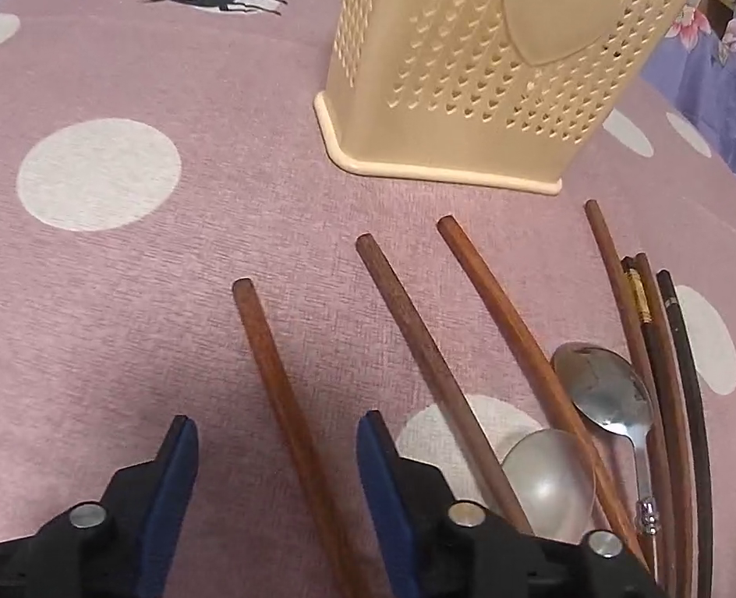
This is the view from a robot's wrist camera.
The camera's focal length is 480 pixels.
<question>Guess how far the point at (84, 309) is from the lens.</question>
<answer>13.1 centimetres</answer>
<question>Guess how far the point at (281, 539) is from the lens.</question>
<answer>11.4 centimetres</answer>
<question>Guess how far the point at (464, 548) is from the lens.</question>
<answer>7.3 centimetres</answer>
